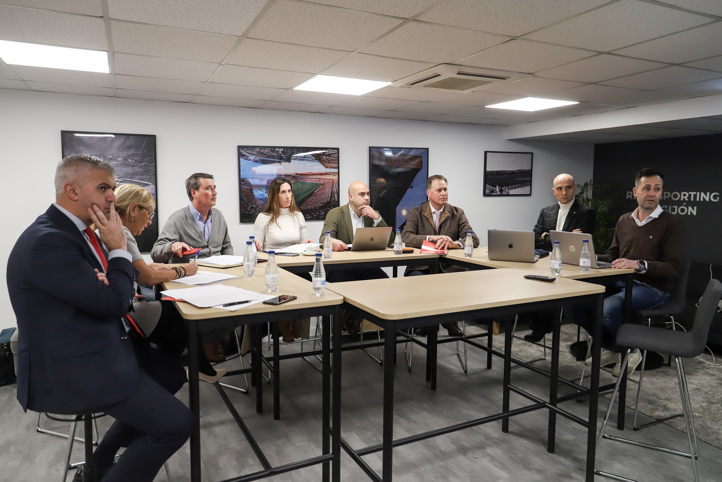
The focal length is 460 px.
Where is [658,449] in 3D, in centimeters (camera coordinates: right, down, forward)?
(157, 110, 244)

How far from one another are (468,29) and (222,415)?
271 centimetres

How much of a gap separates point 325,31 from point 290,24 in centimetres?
21

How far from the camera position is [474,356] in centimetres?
401

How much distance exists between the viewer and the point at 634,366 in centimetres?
297

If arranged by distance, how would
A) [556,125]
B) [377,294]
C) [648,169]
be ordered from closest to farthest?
[377,294] < [648,169] < [556,125]

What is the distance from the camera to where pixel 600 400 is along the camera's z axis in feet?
10.3

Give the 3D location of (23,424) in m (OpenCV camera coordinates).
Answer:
(-1.99, 1.08, 2.73)

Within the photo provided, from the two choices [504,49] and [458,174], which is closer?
[504,49]

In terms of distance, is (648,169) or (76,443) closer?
(76,443)

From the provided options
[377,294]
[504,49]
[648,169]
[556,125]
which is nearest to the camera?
[377,294]

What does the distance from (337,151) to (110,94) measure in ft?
7.98

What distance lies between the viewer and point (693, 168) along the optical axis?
6.01m

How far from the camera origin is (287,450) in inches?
97.3

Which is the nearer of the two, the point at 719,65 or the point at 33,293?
the point at 33,293

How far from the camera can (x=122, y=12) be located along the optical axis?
2.31 m

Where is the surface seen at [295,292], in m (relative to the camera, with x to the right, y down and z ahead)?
(-0.30, 0.24, 2.13)

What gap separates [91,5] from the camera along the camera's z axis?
2.21 meters

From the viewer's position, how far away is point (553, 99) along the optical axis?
14.9 ft

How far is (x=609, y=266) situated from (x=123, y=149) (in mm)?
4405

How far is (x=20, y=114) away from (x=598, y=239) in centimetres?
685

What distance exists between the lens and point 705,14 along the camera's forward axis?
235cm

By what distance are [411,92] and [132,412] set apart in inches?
140
